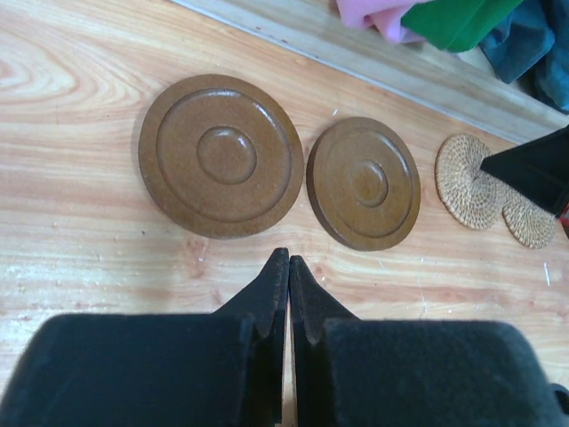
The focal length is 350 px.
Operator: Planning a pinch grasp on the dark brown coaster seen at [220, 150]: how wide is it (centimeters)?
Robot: 10.8 centimeters.
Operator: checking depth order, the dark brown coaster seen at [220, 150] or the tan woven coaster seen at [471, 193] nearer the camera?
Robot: The dark brown coaster.
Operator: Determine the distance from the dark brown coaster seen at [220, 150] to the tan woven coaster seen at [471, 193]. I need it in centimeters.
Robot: 25.5 centimeters.
